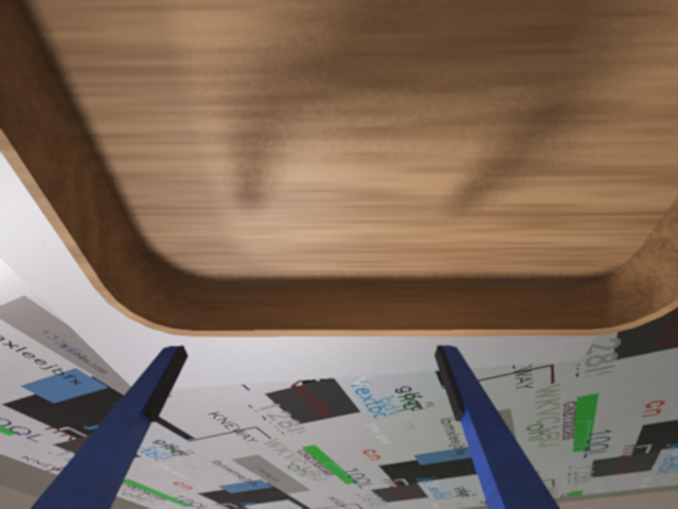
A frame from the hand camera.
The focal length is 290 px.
From the camera, how far is the tray at pixel [354, 161]? Tell me briefly.
Its depth is about 142 millimeters.
Compute the depth of the surface at [648, 109] in camera coordinates. Tell me briefly.
It's 128 millimeters away.
Compute the depth of the surface at [18, 273] in camera coordinates. Tell me briefly.
It's roughly 189 millimeters from the lens.
Give me the direct distance from the tray at pixel [354, 161] to the surface at [639, 413]. Tell me briefly.
Just about 388 millimeters.
Depth comparison between the surface at [639, 413] and the surface at [623, 360]: which is farther? Tell me briefly.
The more distant is the surface at [639, 413].
